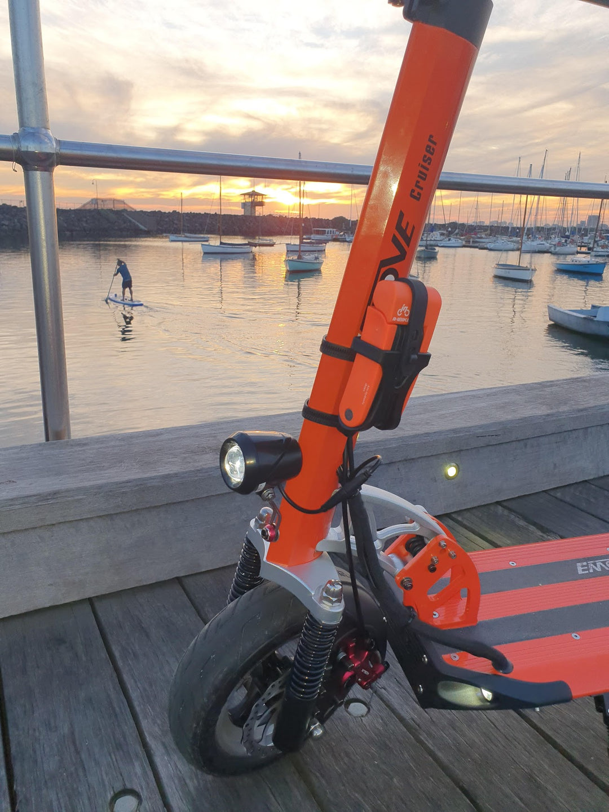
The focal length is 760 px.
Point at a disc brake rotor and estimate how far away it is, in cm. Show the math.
Pixel: (264, 718)
Opposite edges: (250, 754), (285, 670)
Apparent size = √((285 - 250)² + (754 - 670)²) = 91 px
Actual size ≈ 10.8 cm
Distance = focal length · actual size / apparent size = 760 · 10.8 / 91 = 90.2 cm
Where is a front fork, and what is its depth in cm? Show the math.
Pixel: (317, 602)
Opposite edges: (273, 740), (366, 484)
Apparent size = √((366 - 273)² + (740 - 484)²) = 272 px
Actual size ≈ 30.5 cm
Distance = focal length · actual size / apparent size = 760 · 30.5 / 272 = 85.2 cm
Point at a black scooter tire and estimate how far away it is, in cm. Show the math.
Pixel: (226, 672)
Opposite edges: (190, 762), (268, 581)
Apparent size = √((268 - 190)² + (762 - 581)²) = 197 px
Actual size ≈ 21.8 cm
Distance = focal length · actual size / apparent size = 760 · 21.8 / 197 = 84.1 cm
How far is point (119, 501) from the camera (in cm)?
118.3
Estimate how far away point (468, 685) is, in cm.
89.2
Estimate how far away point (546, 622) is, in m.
1.05
